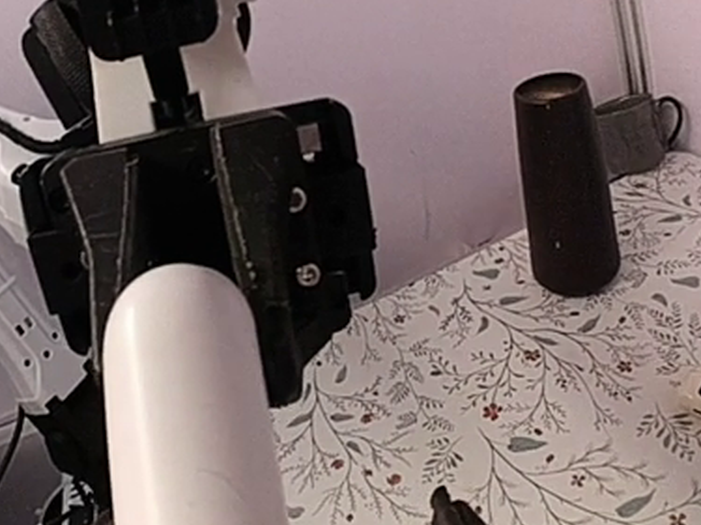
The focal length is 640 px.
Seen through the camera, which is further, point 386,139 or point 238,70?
point 386,139

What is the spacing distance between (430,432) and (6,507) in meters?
0.45

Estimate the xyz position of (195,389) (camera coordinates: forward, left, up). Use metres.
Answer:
(0.091, 0.022, -0.019)

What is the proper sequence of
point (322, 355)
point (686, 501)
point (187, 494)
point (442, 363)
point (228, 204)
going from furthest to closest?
point (322, 355), point (442, 363), point (686, 501), point (228, 204), point (187, 494)

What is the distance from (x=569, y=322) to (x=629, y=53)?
1.388 feet

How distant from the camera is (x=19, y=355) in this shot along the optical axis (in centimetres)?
44.1

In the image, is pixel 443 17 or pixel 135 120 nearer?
pixel 135 120

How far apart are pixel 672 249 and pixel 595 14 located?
1.103 ft

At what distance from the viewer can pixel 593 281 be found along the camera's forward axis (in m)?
0.62

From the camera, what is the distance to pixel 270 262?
0.12 metres

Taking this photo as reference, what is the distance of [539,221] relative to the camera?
612 millimetres

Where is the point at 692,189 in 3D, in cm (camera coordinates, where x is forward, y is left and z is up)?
(71.6, -42.7, 8.2)

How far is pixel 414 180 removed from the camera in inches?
30.38

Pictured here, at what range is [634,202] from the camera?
735 mm

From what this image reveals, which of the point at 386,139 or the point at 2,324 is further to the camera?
the point at 386,139

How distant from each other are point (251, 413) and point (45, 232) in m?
0.11

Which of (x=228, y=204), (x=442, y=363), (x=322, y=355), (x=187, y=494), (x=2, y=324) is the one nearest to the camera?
(x=187, y=494)

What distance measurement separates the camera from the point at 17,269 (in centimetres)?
44.9

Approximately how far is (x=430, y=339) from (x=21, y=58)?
50.9cm

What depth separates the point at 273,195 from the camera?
13.9cm

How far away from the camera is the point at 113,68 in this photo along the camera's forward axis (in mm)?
174

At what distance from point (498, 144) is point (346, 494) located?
480mm

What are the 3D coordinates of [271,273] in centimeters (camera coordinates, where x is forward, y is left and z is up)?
(12.2, 1.5, -0.2)
